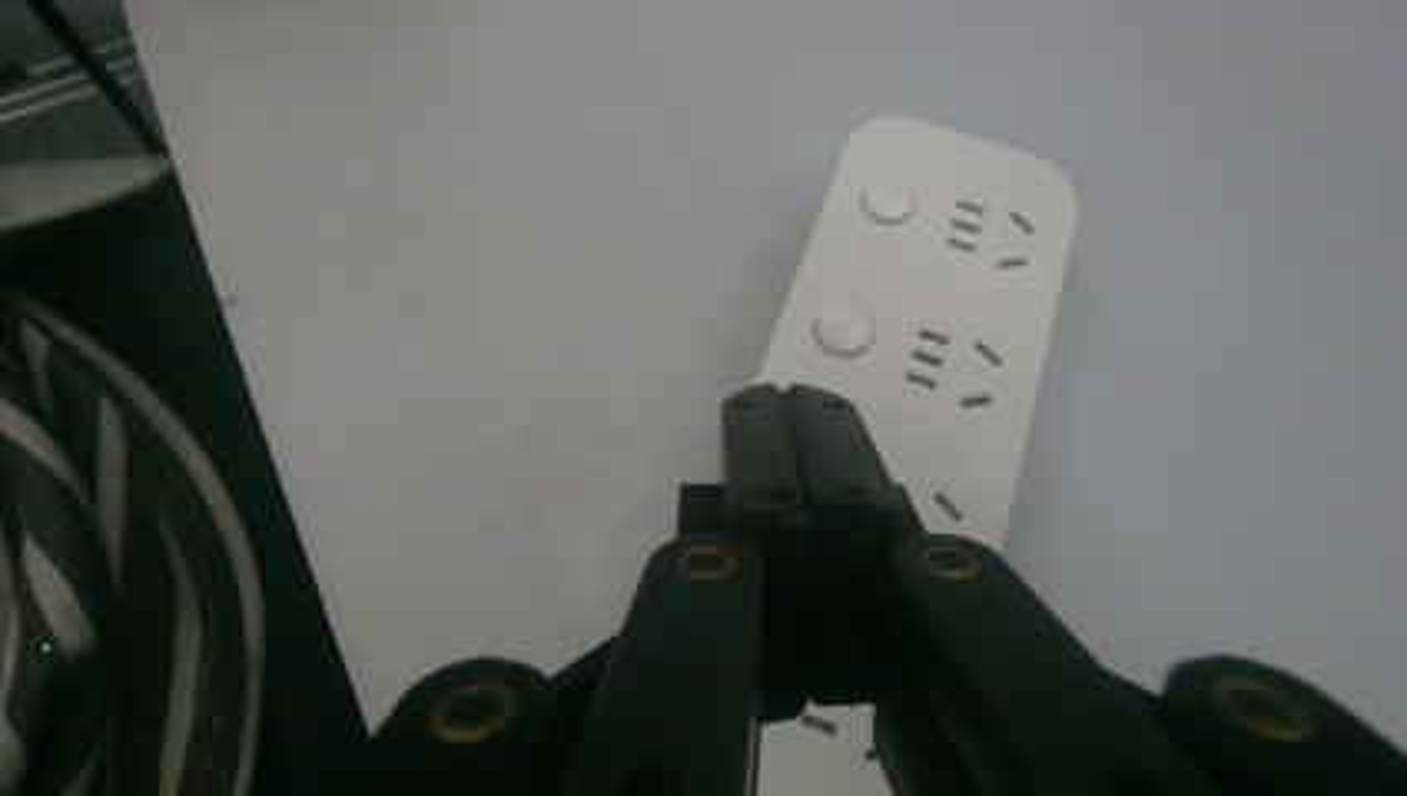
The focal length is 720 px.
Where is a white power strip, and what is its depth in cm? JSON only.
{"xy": [924, 290], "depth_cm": 19.0}
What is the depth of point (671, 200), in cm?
23.6
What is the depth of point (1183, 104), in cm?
25.8
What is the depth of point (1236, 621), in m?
0.192
